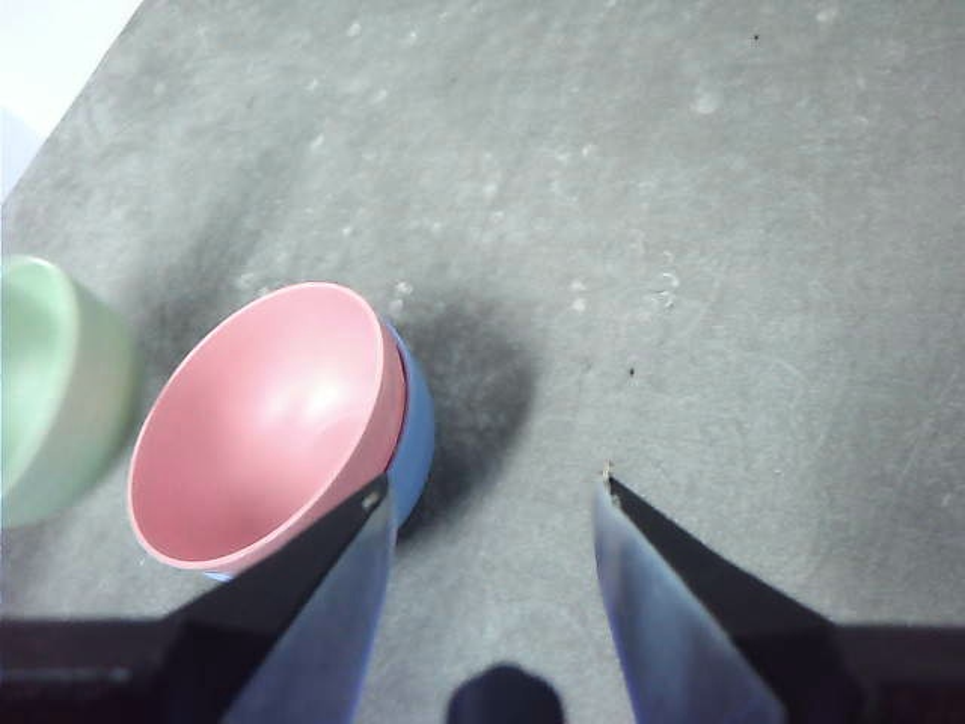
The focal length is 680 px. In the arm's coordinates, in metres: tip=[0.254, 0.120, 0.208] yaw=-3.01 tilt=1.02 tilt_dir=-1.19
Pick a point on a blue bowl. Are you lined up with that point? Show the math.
Blue bowl: at (407, 474)
Spot straight below the gripper: (664, 672)
Offset right in the picture ≈ -0.096 m
Offset up in the picture ≈ 0.078 m
Picture right, in the arm's axes = (cos(yaw), sin(yaw)) = (cos(-3.01), sin(-3.01)) = (-0.991, -0.131)
Picture up, in the arm's axes = (-sin(yaw), cos(yaw)) = (0.131, -0.991)
Move = offset right * picture right + offset up * picture up = -0.096 * (-0.991, -0.131) + 0.078 * (0.131, -0.991) = (0.105, -0.065) m
New position = tip + move = (0.254, 0.120) + (0.105, -0.065) = (0.359, 0.055) m
Length of the move = sqrt(0.105^2 + (-0.065)^2) = 0.123 m
Lined up (within 0.02 m)? 0.123 >= 0.02, so no
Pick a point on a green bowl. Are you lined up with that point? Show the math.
Green bowl: at (71, 365)
Spot straight below the gripper: (664, 672)
Offset right in the picture ≈ -0.240 m
Offset up in the picture ≈ 0.126 m
Picture right, in the arm's axes = (cos(yaw), sin(yaw)) = (cos(-3.01), sin(-3.01)) = (-0.991, -0.131)
Picture up, in the arm's axes = (-sin(yaw), cos(yaw)) = (0.131, -0.991)
Move = offset right * picture right + offset up * picture up = -0.240 * (-0.991, -0.131) + 0.126 * (0.131, -0.991) = (0.254, -0.093) m
New position = tip + move = (0.254, 0.120) + (0.254, -0.093) = (0.508, 0.027) m
Length of the move = sqrt(0.254^2 + (-0.093)^2) = 0.270 m
Lined up (within 0.02 m)? 0.270 >= 0.02, so no
